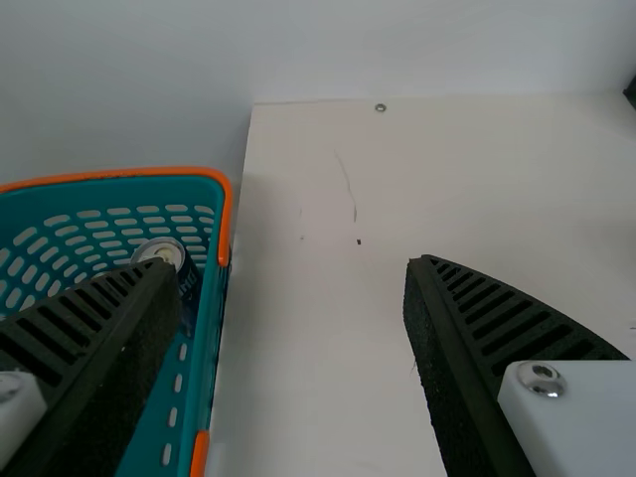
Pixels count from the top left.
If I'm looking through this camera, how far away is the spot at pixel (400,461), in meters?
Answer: 0.288 m.
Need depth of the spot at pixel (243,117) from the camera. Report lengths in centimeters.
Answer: 54.0 cm.
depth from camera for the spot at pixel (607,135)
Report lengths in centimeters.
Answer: 45.9 cm.
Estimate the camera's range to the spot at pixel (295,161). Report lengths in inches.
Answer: 18.2 in.
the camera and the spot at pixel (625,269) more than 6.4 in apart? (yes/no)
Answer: Yes.
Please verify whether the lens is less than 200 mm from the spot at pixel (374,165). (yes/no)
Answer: No.
